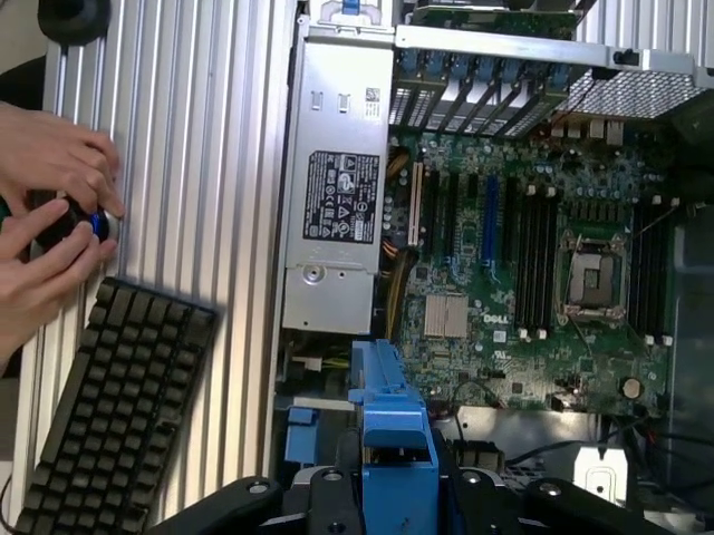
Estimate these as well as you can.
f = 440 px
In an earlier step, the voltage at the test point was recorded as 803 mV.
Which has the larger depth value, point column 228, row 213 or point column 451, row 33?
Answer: point column 228, row 213
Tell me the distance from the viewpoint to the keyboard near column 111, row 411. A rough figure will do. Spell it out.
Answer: four hundred thirty-six millimetres
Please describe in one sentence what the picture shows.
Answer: The picture shows an opened computer chassis with a green circuit board and a metal power supply, beside a black keyboard and a person's hands on a ridged metallic surface, with a blue and black gripper in the foreground.
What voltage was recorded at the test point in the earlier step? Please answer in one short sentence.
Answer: The recorded voltage was 803 mV.
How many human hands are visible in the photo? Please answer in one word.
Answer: Two
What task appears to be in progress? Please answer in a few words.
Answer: Working on an opened computer.
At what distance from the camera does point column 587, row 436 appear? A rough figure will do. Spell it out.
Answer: four hundred seventy-three millimetres
